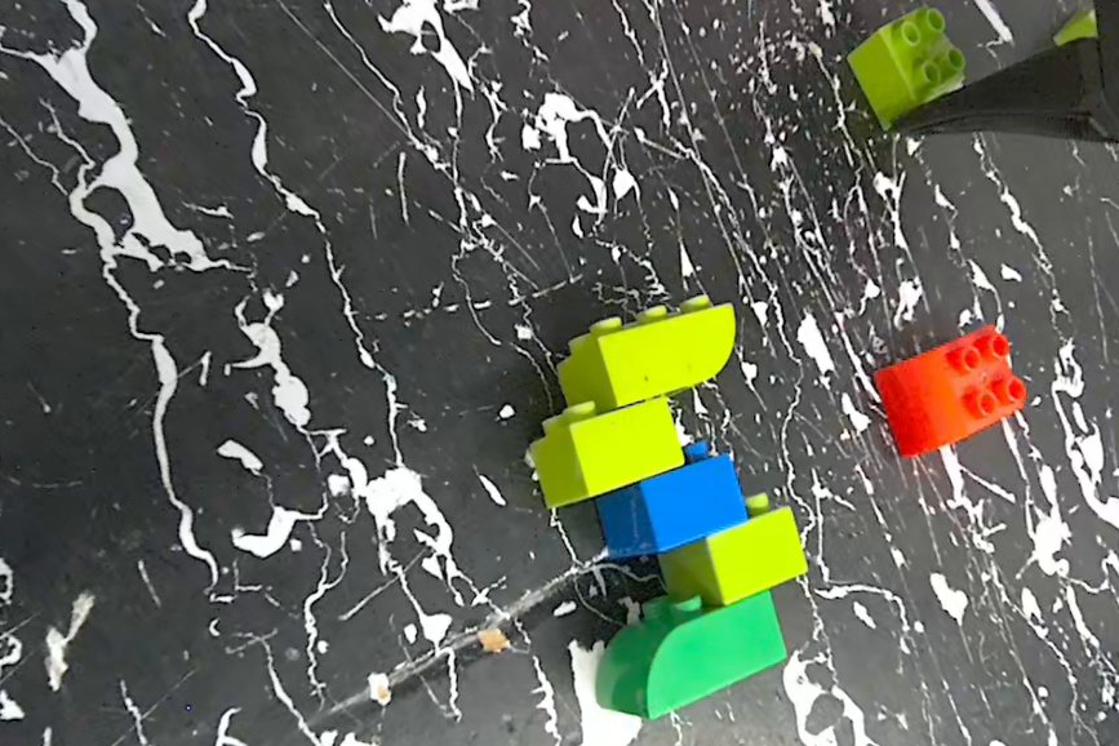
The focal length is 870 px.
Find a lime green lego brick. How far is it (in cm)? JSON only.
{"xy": [660, 355], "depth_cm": 24.2}
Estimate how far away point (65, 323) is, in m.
0.21
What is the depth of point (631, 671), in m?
0.24
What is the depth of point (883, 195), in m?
0.33
